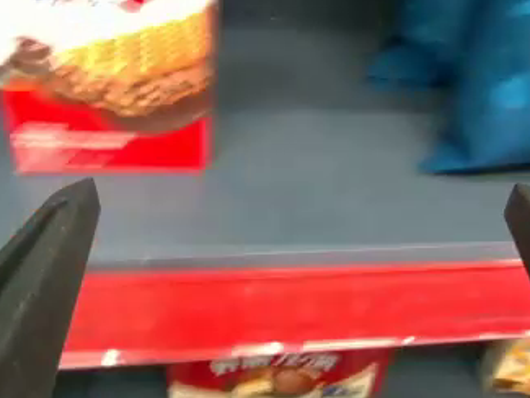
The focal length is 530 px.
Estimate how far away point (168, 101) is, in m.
0.29
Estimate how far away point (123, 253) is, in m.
0.25
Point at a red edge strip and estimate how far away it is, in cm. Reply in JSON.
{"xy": [157, 318], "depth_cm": 26.5}
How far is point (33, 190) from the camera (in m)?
0.30
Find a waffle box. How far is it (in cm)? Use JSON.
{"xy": [312, 377], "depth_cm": 65.1}
